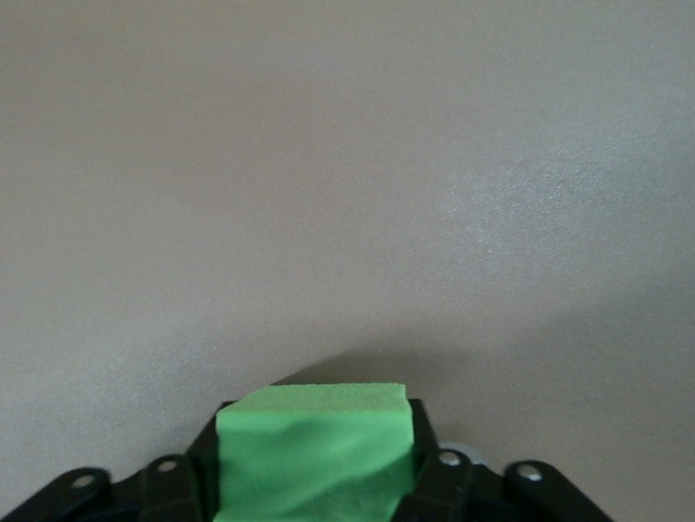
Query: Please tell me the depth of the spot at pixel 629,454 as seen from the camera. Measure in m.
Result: 0.170 m.
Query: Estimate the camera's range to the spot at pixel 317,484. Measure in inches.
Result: 4.7 in.
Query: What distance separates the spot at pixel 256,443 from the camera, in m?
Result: 0.123 m.
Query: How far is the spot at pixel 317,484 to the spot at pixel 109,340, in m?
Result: 0.132 m.
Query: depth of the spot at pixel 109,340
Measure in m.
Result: 0.196 m.
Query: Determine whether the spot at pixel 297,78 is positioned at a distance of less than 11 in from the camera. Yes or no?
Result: Yes.
